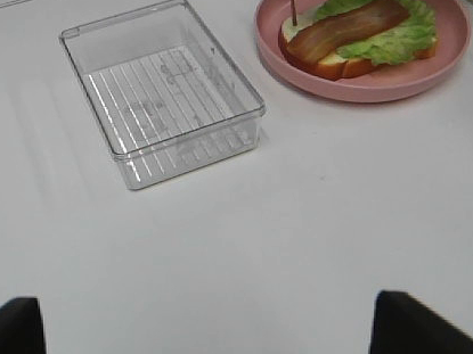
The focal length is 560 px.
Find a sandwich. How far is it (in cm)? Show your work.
Position in the image: (365, 29)
Edges: (282, 52), (434, 12)
Apparent span = √((434 − 282)² + (52 − 12)²) = 157 px
Physical span ≈ 15.5 cm
Distance from the camera = focal length × physical span ÷ apparent span = 560 × 15.5 ÷ 157 = 55.3 cm
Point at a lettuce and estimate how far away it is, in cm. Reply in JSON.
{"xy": [393, 46], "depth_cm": 53.9}
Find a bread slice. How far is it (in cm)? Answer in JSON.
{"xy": [333, 67], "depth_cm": 53.3}
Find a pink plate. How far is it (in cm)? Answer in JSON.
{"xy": [385, 84], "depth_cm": 53.2}
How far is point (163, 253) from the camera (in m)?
0.429
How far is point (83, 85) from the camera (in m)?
0.504
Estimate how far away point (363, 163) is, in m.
0.479
